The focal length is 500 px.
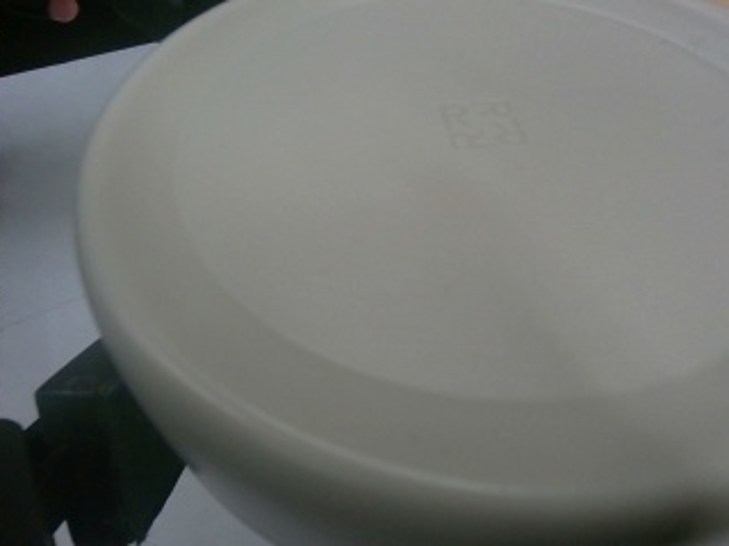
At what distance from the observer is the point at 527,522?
0.05 m

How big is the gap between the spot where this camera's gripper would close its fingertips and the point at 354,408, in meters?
0.06

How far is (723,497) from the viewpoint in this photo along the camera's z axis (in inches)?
2.10

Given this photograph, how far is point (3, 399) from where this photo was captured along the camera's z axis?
21.1 centimetres

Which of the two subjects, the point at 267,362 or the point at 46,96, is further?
the point at 46,96

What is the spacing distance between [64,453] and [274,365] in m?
0.03

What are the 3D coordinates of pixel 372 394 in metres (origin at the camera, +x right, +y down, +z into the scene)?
(0.001, 0.015, 0.060)

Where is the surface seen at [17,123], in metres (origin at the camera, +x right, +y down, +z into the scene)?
(-0.231, -0.100, 0.344)

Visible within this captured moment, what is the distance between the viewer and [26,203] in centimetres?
29.2

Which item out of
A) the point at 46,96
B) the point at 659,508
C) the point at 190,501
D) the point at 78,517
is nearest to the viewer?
the point at 659,508

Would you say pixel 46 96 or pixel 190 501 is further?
pixel 46 96

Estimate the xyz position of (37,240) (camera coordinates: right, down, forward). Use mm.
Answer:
(-172, -17, 271)

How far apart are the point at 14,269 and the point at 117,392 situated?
0.23 metres

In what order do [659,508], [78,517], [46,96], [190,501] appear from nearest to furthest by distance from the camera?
[659,508], [78,517], [190,501], [46,96]

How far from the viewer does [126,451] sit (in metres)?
0.07

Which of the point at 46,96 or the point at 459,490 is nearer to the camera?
the point at 459,490

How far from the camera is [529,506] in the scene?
5.2 centimetres

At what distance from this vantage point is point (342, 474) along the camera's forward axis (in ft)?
0.18

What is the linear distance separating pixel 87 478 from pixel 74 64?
41.1 centimetres

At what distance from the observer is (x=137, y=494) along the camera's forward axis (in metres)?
0.08

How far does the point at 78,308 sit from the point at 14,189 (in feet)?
0.37

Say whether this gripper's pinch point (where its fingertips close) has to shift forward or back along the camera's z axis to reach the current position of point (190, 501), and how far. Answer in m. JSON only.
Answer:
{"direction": "forward", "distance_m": 0.064}

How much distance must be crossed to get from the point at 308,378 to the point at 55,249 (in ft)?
0.84

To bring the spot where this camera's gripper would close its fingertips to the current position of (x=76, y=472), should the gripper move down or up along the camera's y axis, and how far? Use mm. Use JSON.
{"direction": "down", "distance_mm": 19}

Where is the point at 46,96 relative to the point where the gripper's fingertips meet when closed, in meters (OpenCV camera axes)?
(-0.241, -0.134, 0.252)

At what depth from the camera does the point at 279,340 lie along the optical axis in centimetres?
6.5
